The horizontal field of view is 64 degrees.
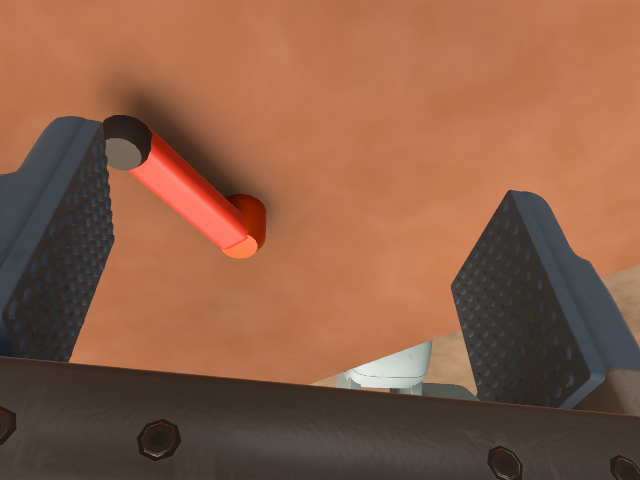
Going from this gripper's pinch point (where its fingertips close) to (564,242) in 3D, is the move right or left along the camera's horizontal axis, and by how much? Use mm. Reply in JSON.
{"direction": "right", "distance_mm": 59}

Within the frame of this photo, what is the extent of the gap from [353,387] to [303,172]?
598 mm

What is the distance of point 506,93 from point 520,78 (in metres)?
0.011

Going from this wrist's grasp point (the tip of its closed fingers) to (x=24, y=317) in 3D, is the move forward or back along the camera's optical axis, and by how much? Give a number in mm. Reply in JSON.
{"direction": "back", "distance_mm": 49}

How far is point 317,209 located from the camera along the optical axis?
1.219 feet

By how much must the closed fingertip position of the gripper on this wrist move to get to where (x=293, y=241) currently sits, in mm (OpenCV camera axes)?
(-16, 7, 263)

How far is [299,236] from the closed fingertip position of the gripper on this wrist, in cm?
26.0

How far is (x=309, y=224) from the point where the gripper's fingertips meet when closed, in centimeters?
25.1

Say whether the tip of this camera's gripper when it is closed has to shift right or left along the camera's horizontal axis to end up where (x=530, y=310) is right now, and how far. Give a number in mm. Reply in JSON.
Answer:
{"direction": "right", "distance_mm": 49}

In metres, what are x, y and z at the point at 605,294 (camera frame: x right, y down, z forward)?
(0.058, 0.011, 0.104)

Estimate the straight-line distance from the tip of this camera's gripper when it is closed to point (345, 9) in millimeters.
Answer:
181

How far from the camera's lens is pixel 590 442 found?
2.79 inches

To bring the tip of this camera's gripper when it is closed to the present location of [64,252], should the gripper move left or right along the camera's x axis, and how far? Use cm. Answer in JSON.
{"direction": "left", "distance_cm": 4.4}

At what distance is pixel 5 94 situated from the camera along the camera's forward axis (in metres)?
0.294

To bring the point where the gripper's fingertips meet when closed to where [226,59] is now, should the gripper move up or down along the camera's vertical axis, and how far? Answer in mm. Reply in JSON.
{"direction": "up", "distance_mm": 94}

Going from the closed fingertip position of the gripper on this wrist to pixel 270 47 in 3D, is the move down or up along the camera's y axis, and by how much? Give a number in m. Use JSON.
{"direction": "up", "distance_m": 0.100}

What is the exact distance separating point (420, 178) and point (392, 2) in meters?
0.124

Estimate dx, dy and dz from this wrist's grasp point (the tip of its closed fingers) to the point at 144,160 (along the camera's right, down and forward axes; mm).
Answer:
(-94, -38, 155)

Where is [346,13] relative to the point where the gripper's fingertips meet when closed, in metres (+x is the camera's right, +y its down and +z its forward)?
(0.018, -0.113, 0.140)

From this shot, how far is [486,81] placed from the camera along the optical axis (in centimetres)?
30.4
